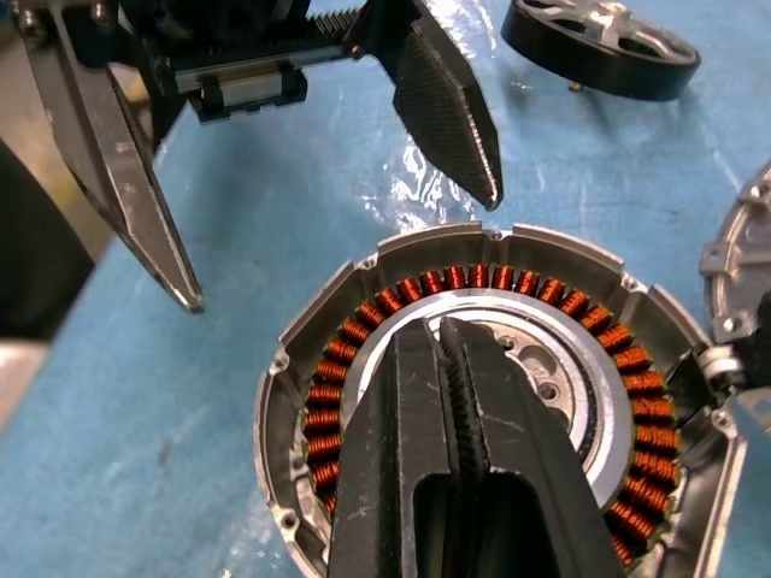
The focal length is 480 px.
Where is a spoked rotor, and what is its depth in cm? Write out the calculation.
Pixel: (598, 43)
Edge pixels: (505, 20), (695, 69)
Span in pixels = √((695 − 505)² + (69 − 20)²) = 196 px
Real span ≈ 8.2 cm
Distance = focal length × real span ÷ span in pixels = 480 × 8.2 ÷ 196 = 20.1 cm
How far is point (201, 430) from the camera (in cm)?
14.1
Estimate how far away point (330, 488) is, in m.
0.097
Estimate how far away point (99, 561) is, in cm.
12.1
